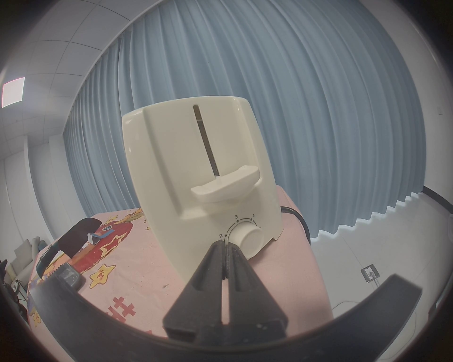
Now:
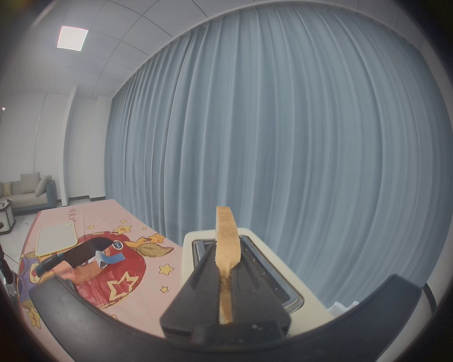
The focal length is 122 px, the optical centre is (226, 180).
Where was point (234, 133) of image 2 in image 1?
hidden
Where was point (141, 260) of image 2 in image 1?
[128, 224]
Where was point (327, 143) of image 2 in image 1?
[262, 84]
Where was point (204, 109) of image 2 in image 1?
[149, 99]
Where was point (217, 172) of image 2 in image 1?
hidden
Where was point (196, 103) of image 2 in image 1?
[141, 97]
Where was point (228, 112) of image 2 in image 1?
[170, 93]
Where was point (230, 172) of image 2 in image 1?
hidden
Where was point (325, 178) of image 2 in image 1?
[271, 113]
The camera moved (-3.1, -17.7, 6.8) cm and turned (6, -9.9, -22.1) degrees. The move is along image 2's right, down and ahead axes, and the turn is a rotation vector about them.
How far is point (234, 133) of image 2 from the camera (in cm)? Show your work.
Same point in image 1: hidden, so can't triangulate
Estimated depth ≈ 76.4 cm
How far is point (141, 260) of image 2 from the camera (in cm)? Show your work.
Same point in image 1: (128, 224)
Lens distortion: too large to triangulate
Estimated depth ≈ 27.1 cm
